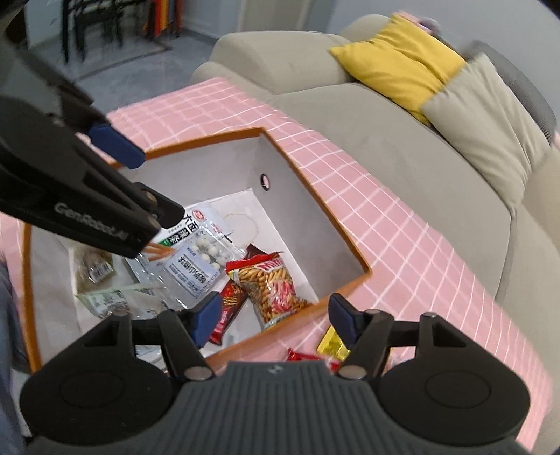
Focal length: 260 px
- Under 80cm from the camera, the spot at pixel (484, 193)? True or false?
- True
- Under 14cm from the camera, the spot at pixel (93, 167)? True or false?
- True
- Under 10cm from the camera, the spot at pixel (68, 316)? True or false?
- False
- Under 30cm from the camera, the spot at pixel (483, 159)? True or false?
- False
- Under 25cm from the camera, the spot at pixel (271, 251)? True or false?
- False
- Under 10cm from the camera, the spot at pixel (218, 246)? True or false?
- False
